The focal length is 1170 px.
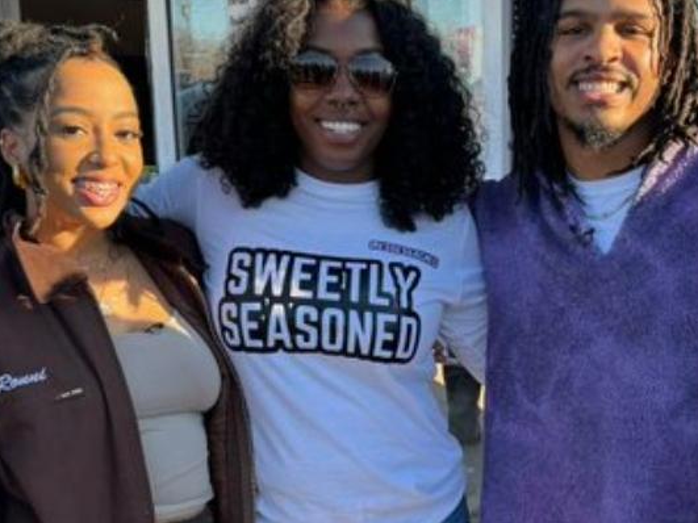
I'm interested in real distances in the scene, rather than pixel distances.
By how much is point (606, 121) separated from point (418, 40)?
44 centimetres

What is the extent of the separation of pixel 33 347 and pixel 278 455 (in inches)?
17.0

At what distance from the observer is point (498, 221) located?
205cm

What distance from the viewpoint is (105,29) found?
81.5 inches

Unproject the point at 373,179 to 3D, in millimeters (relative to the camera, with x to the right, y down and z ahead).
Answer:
(46, -145, 2086)

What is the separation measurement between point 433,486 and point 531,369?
301 mm

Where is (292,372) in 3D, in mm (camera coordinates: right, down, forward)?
(-91, 184, 1952)

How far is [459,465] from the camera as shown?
2103mm

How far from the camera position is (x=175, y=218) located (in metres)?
2.21

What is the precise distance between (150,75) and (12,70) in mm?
2705

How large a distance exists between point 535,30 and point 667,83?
9.4 inches

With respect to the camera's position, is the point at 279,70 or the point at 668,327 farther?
the point at 279,70

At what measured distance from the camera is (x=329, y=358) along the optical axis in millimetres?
1940

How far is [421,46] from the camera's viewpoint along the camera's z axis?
2107 millimetres

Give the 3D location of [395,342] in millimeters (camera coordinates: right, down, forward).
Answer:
(77, 134, 1946)

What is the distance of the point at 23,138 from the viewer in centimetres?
191

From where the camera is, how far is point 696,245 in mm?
1765

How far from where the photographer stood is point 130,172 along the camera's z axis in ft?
6.27

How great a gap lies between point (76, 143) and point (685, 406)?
40.1 inches
